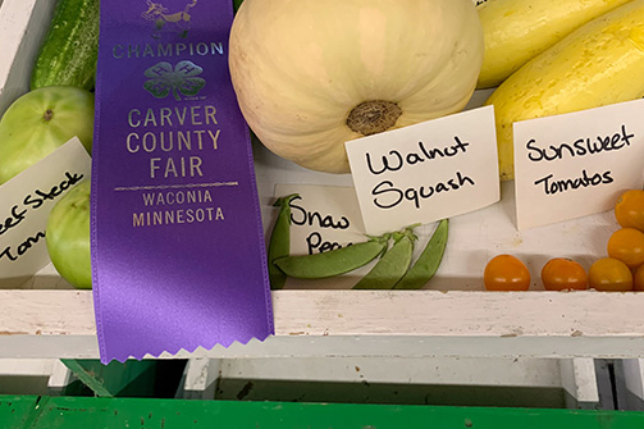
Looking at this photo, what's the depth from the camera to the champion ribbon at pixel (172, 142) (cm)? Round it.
Close to 51 centimeters.
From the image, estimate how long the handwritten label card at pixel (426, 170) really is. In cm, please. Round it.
It measures roughly 8 centimeters.
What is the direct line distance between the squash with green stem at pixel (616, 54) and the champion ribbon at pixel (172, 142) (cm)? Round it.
Straight line: 25 centimeters.
